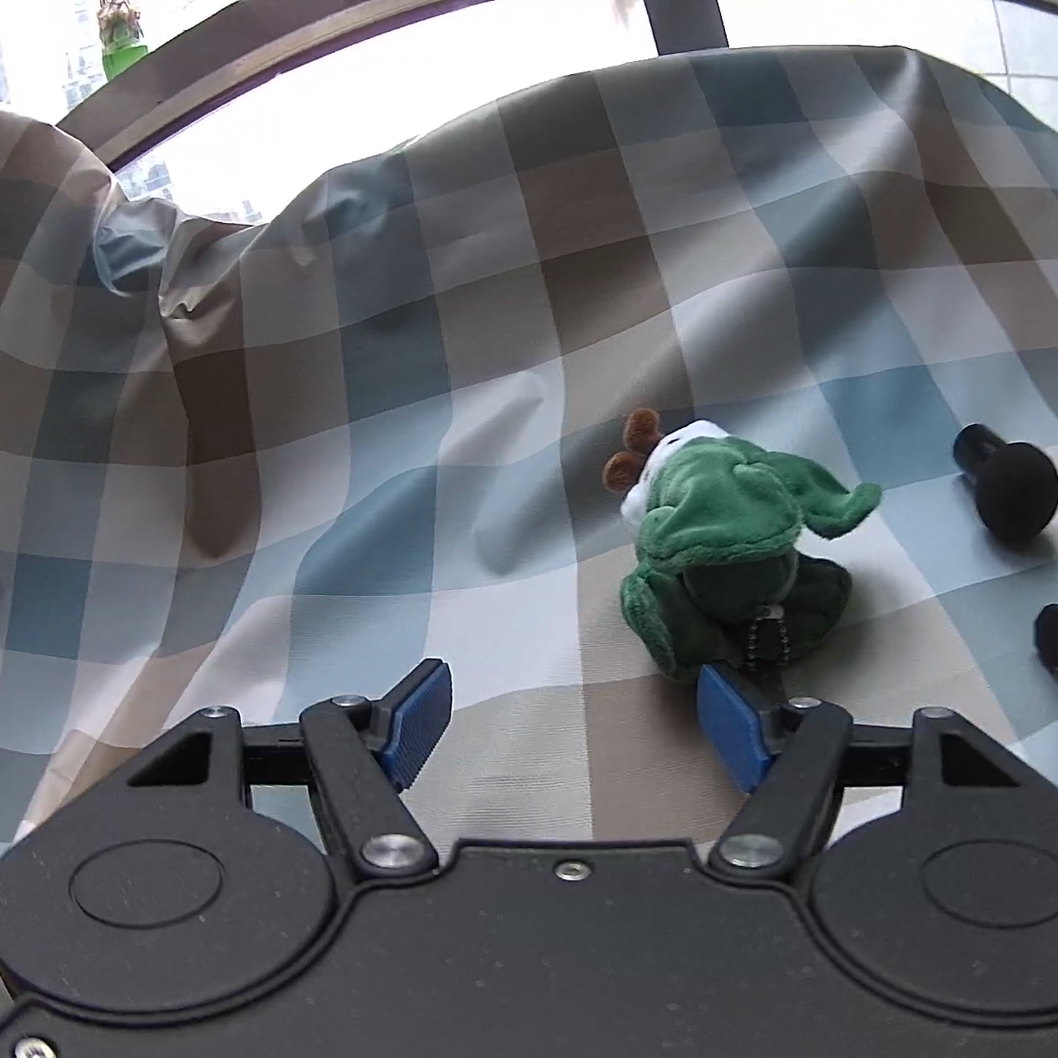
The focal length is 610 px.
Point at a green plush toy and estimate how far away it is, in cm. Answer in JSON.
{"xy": [716, 509], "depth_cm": 16.0}
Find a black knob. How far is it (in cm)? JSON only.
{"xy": [1015, 479], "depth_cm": 17.5}
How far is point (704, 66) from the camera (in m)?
0.29
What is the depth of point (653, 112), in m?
0.30
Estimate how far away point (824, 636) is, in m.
0.18
